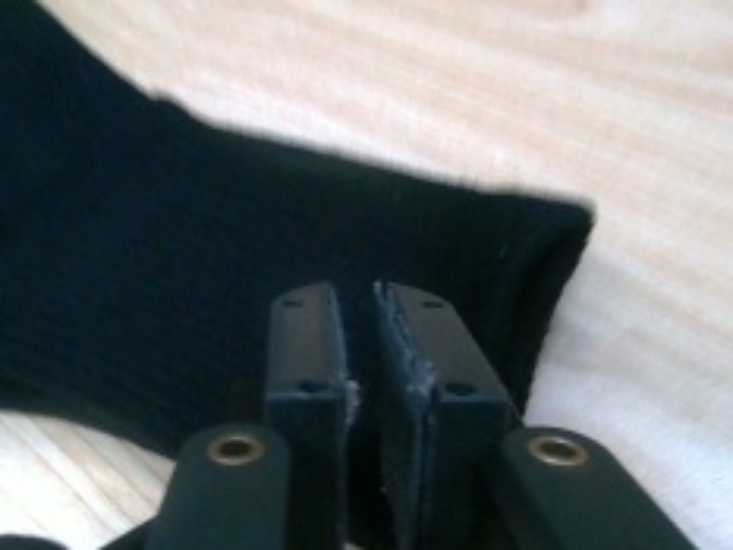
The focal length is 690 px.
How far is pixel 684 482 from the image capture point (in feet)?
0.410

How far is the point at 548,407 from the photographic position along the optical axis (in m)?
0.130

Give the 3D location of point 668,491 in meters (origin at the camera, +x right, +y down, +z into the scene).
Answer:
(0.052, 0.038, 0.124)

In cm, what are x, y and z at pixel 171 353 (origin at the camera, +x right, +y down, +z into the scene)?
(-3.6, 1.5, 12.4)

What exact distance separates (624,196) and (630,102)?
28 millimetres

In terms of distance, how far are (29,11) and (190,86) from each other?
0.058 metres

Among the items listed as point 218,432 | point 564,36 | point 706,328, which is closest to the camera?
point 218,432

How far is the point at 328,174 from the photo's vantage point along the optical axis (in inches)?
6.11

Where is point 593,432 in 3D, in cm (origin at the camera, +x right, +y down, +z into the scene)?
(4.1, 2.9, 13.0)

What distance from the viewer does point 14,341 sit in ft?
0.420

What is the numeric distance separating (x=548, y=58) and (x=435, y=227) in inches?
2.87

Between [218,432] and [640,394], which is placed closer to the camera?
[218,432]

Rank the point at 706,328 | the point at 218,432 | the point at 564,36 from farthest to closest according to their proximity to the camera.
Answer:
the point at 564,36, the point at 706,328, the point at 218,432

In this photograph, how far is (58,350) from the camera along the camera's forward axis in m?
0.126

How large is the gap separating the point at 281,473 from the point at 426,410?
1.8cm

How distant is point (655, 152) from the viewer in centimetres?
16.4

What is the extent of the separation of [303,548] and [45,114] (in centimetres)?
14.5

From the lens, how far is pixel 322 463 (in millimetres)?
75

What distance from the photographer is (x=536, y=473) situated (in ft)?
0.226

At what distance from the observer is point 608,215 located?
156 mm

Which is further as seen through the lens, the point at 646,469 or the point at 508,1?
the point at 508,1

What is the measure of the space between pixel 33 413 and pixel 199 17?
12.6 cm
